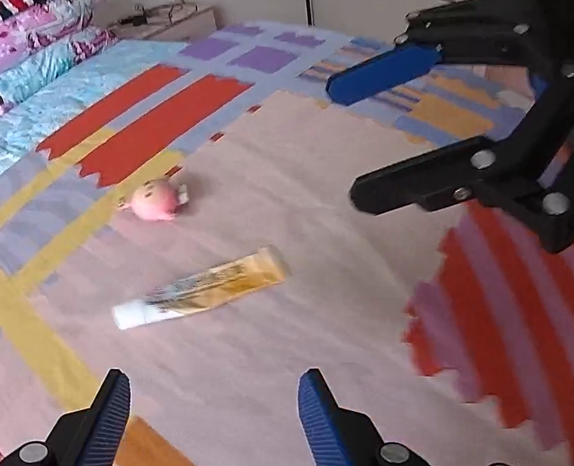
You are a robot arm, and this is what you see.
Which is further into the scene, pixel (87,234) or pixel (317,333)?
Pixel (87,234) is farther.
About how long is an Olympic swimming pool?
50 metres
Find the depth of pixel (19,40).
About 979 mm from the camera.
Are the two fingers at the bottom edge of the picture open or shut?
Open, with a wide gap
Between pixel (459,32) and pixel (281,19), which is nearer the lens?
Closer: pixel (459,32)
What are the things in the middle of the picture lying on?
They are lying on a patterned cloth with pale areas and red, yellow and purple shapes.
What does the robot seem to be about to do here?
It seems to be getting ready to pick up one of the small items, perhaps the white and yellow tube.
How do the patterned bedspread at (268,450) and pixel (355,329) compare, which is closer to the camera?
the patterned bedspread at (268,450)
